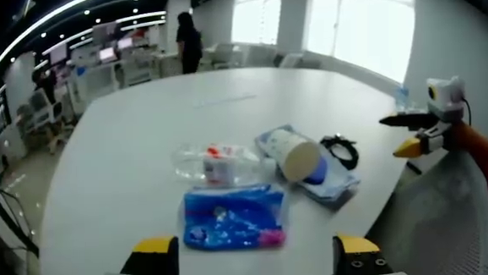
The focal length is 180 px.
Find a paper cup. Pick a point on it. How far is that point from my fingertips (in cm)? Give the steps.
Where the fingertips would meet: pixel (251, 231), depth ≈ 12.4 cm
Paper cup: pixel (296, 154), depth ≈ 26.4 cm
Ahead = object depth − fingertip depth = 26.4 − 12.4 = 14.0 cm
Right of the fingertips ≈ 6.6 cm
Down from the fingertips ≈ -6.2 cm
Total distance = √(ahead² + right² + down²) = √(14.0² + 6.6² + (-6.2)²) = 16.7 cm
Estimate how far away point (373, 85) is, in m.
1.86
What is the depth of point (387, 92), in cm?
172.9
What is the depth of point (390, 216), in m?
0.26
